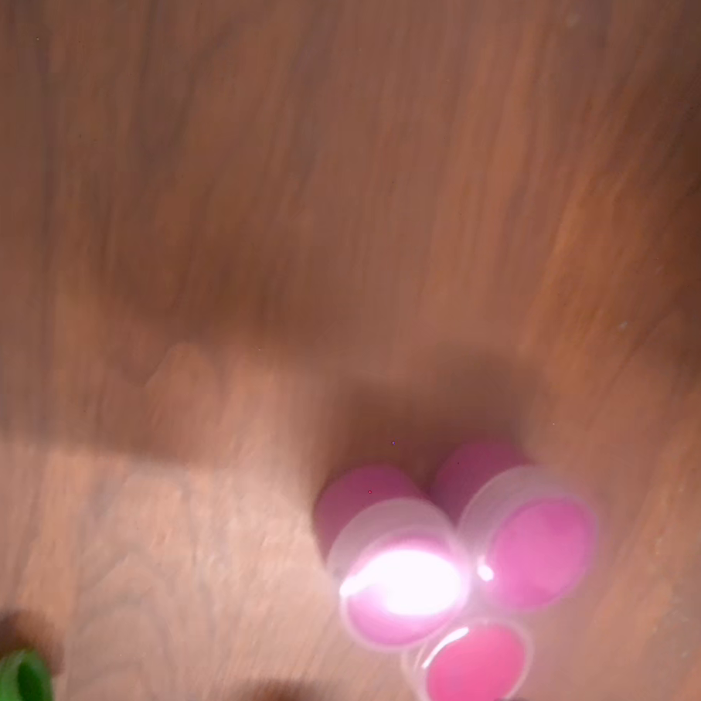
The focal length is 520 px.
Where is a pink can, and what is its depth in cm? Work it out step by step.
Position in the image: (525, 523)
Opposite edges: (465, 547), (569, 491)
Size in pixels = √((569 - 465)² + (547 - 491)²) = 118 px
Physical size ≈ 2.9 cm
Depth = focal length · physical size / size in pixels = 520 · 2.9 / 118 = 12.8 cm
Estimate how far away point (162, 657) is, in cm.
15.0
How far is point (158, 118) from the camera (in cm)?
10.6
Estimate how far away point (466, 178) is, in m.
0.12
